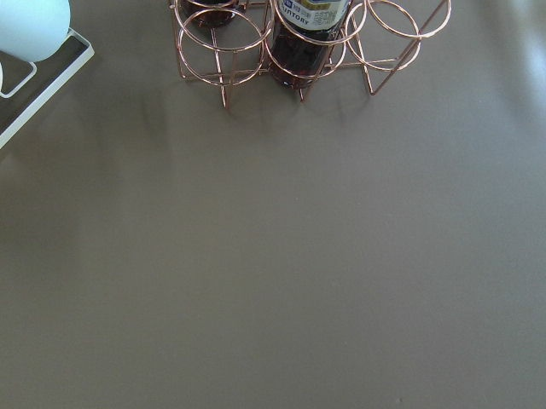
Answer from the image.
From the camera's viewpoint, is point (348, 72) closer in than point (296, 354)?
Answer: No.
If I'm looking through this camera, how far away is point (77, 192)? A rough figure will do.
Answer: ~394 mm.
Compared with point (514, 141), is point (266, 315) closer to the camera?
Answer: Yes.
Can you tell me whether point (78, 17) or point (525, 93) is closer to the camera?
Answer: Point (78, 17).
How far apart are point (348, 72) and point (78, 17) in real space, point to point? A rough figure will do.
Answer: ~308 mm.
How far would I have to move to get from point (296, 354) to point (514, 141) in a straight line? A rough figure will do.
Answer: ~374 mm.
